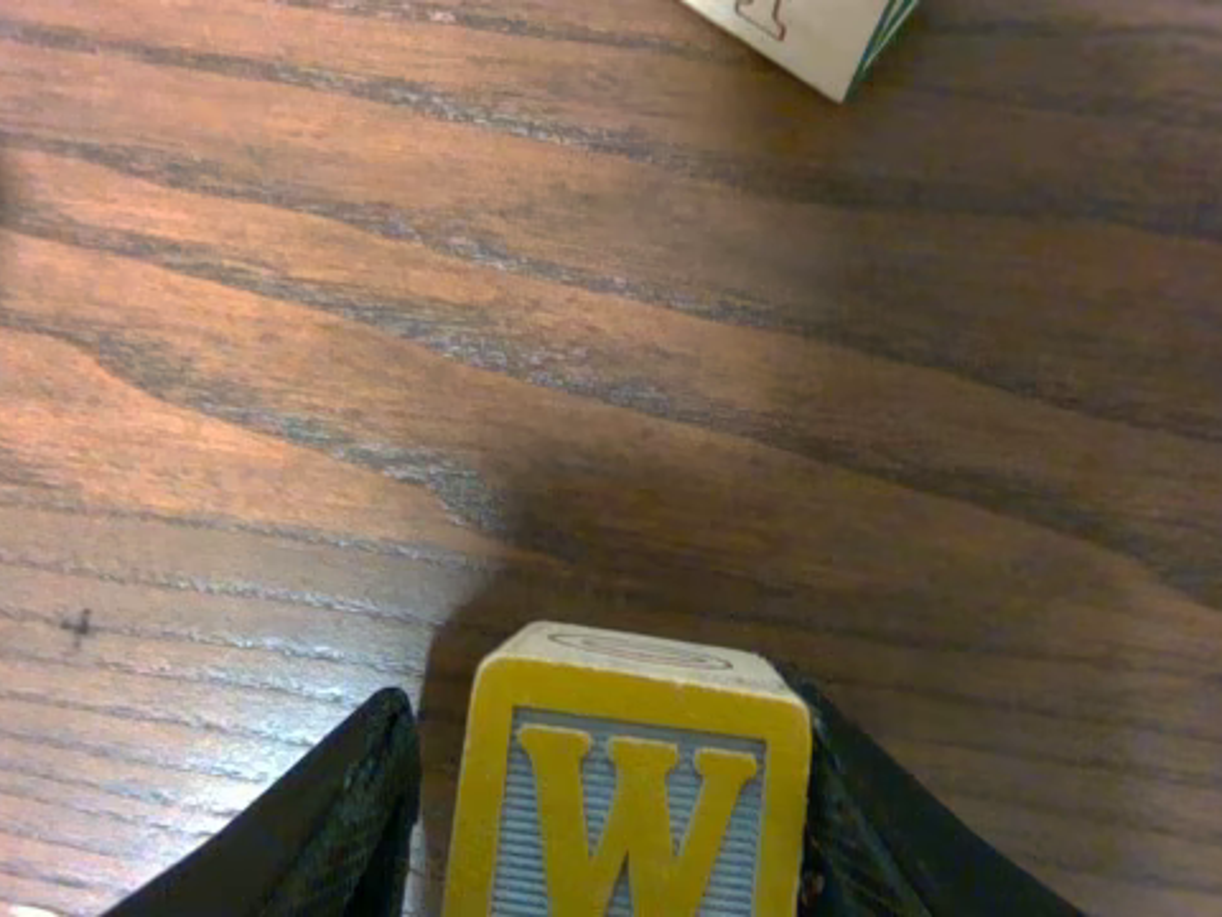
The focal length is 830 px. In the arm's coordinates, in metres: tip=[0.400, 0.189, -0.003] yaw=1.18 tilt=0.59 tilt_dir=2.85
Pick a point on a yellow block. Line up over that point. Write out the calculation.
Yellow block: at (635, 742)
Going straight down, the gripper lands at: (578, 758)
Gap right in the image ≈ 0.007 m
Gap up in the image ≈ 0.007 m
Image right, in the arm's axes = (cos(yaw), sin(yaw)) = (cos(1.18), sin(1.18)) = (0.381, 0.925)
Image up, in the arm's axes = (-sin(yaw), cos(yaw)) = (-0.925, 0.381)
Move = gap right × image right + gap up × image up = 0.007 × (0.381, 0.925) + 0.007 × (-0.925, 0.381) = (-0.004, 0.009) m
Goal = tip + move = (0.400, 0.189) + (-0.004, 0.009) = (0.396, 0.198) m
Distance to move = √((-0.004)² + 0.009²) = 0.010 m
Lined up to begin with (within 0.02 m)? 0.010 < 0.02, so yes
